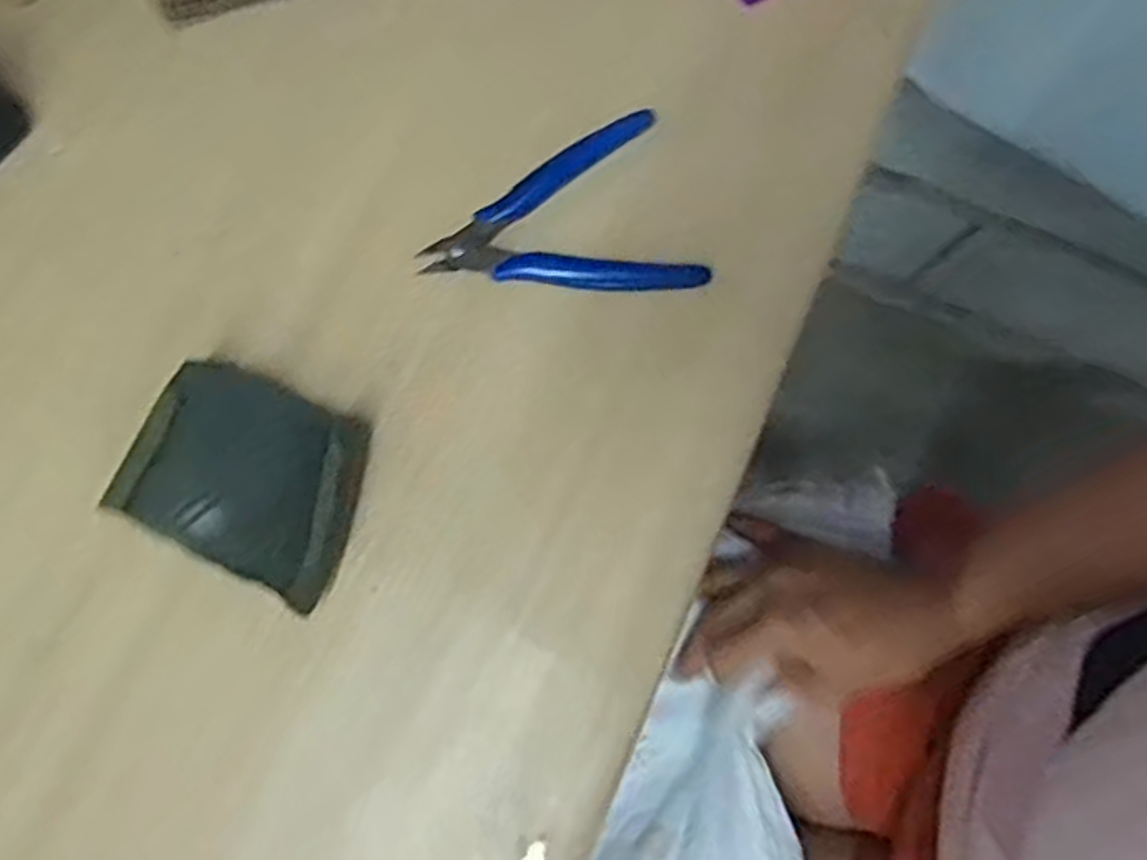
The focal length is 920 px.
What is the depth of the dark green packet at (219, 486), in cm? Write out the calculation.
Opposite edges: (146, 418), (353, 529)
Actual size ≈ 9.4 cm
Apparent size = √((353 − 146)² + (529 − 418)²) = 235 px
Distance = focal length × actual size ÷ apparent size = 920 × 9.4 ÷ 235 = 36.8 cm
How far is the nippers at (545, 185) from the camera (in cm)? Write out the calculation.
Opposite edges: (420, 270), (713, 272)
Actual size ≈ 12.7 cm
Apparent size = √((713 − 420)² + (272 − 270)²) = 293 px
Distance = focal length × actual size ÷ apparent size = 920 × 12.7 ÷ 293 = 39.9 cm
